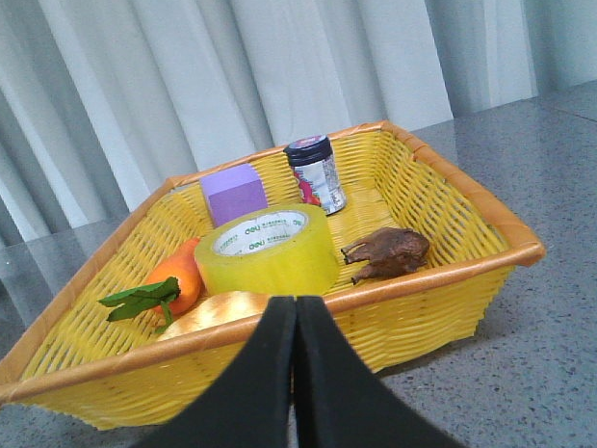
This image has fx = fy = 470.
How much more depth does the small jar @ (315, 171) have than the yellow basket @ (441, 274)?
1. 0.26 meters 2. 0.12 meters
1. 0.26 meters

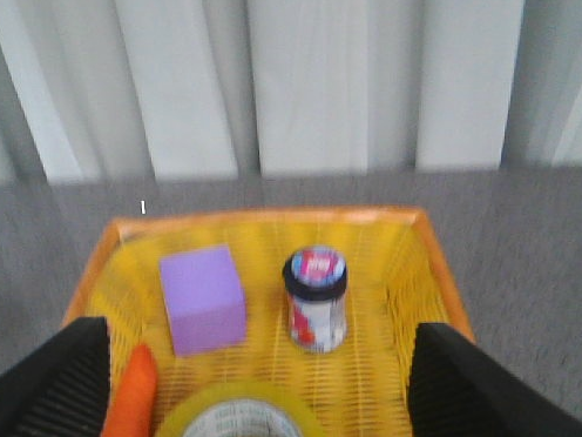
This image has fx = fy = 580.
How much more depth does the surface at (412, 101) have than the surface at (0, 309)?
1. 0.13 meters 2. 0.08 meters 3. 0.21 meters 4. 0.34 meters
1. 0.13 meters

